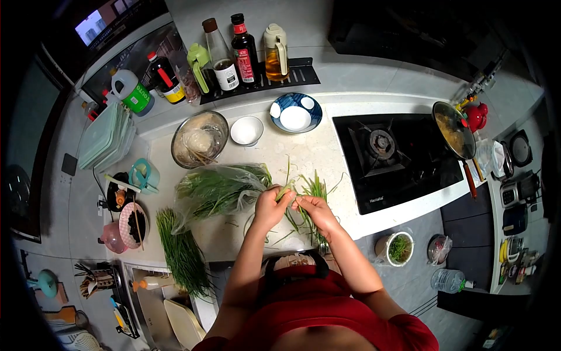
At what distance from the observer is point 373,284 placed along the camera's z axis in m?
0.326

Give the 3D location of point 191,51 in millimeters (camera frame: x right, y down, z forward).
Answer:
(-247, -349, 367)

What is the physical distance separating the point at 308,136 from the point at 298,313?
0.649 meters

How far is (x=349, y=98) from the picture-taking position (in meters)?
0.749

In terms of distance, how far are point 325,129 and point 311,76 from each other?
0.849 feet

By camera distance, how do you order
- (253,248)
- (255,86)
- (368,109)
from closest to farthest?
(253,248) → (255,86) → (368,109)

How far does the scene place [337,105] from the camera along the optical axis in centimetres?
76.2

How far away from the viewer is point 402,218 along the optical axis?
0.604m

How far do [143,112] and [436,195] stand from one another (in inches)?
57.76

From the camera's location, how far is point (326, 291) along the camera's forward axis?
35.9 centimetres

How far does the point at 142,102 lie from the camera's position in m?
0.562

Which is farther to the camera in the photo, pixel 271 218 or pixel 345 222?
pixel 345 222

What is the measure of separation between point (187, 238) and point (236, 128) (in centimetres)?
48.2

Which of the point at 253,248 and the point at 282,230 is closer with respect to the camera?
the point at 253,248

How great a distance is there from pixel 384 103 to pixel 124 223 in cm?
141.9

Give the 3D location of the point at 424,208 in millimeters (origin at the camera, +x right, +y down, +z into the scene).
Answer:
(656, 143, 616)

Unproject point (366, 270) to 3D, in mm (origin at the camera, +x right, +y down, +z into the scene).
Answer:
(200, 218, 343)

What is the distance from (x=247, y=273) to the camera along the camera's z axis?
0.348 meters

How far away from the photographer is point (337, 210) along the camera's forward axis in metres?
0.630

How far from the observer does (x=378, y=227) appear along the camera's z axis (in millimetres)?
599

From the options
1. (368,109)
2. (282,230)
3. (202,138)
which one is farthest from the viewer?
(368,109)

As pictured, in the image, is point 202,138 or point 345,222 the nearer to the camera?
point 345,222

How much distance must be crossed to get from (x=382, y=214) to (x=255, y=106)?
2.284ft
